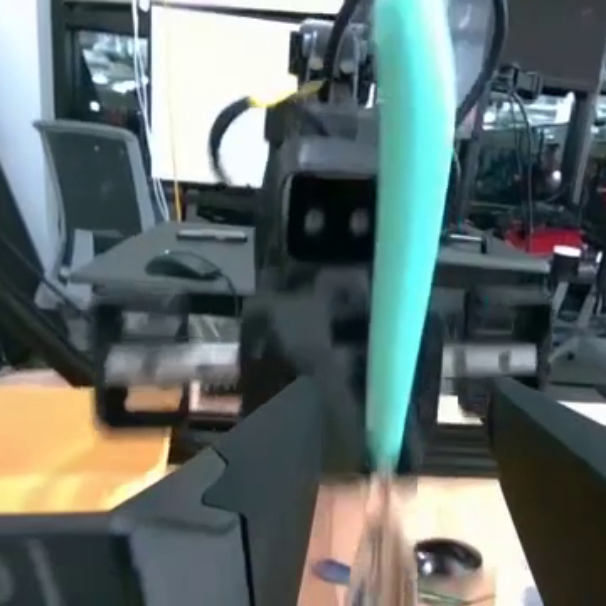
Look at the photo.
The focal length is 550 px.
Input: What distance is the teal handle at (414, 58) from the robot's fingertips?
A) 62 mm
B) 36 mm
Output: A)
